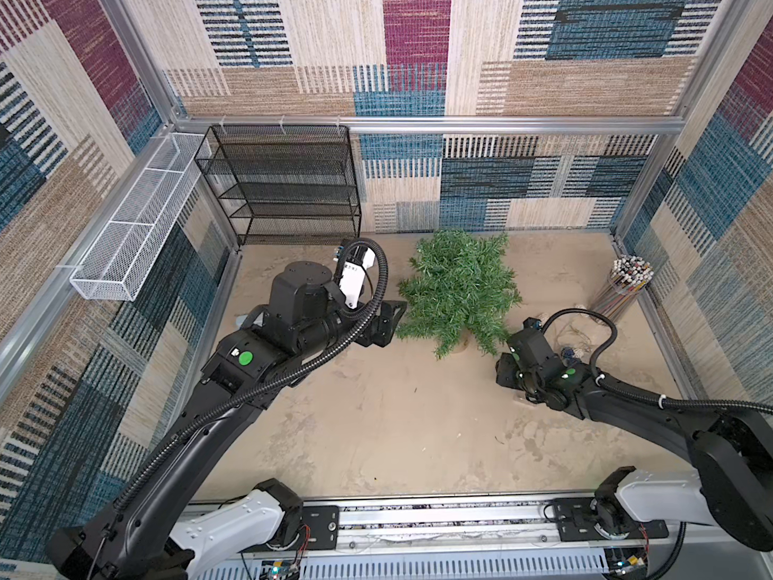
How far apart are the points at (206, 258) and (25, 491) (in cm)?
64.8
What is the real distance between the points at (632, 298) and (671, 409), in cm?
48.4
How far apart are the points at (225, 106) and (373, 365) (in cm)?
70.1
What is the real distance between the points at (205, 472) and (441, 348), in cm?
45.5
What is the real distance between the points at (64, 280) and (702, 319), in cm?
126.0
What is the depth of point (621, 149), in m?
1.063
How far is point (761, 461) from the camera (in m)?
0.464
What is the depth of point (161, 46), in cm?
83.3
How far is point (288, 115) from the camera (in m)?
0.956
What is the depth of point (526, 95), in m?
0.938
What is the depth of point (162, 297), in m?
0.923
